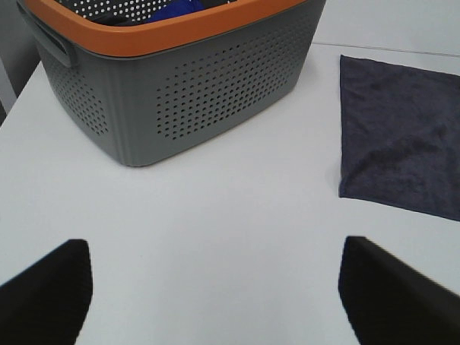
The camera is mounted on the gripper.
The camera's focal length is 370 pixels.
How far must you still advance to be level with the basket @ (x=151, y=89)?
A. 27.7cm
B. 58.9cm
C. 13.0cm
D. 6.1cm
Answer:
A.
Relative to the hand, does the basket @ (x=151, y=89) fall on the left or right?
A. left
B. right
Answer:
A.
